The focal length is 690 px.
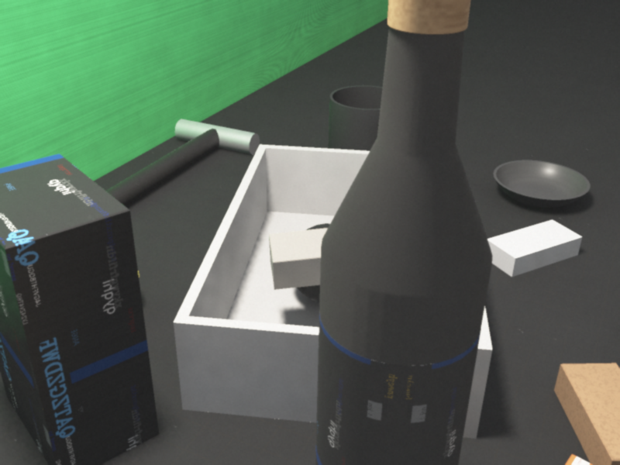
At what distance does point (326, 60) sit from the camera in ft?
4.07

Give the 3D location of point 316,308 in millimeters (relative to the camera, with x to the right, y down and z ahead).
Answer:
(6, 64, 578)

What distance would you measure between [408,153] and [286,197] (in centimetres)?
45.2

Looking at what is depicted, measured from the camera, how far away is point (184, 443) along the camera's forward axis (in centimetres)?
45.2

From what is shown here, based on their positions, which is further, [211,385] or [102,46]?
[102,46]

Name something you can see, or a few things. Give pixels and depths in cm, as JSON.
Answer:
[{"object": "bowl", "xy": [541, 183], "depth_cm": 79.4}, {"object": "box", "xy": [72, 315], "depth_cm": 37.8}, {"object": "block", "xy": [533, 247], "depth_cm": 63.7}]

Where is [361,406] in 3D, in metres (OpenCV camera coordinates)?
(0.023, 0.079, 0.312)

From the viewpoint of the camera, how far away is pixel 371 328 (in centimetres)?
29.0

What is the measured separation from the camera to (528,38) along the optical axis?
55.27 inches

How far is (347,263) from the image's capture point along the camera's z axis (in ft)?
0.94

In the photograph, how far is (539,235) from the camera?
0.66 m

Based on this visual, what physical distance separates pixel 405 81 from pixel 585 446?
1.005ft

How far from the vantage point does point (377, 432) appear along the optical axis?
31.5 cm

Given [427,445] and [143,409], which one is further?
[143,409]

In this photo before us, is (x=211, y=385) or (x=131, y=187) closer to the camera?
(x=211, y=385)

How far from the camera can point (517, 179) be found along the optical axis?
796 millimetres

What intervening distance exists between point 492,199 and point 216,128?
0.35 metres

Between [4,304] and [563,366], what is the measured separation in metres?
0.36
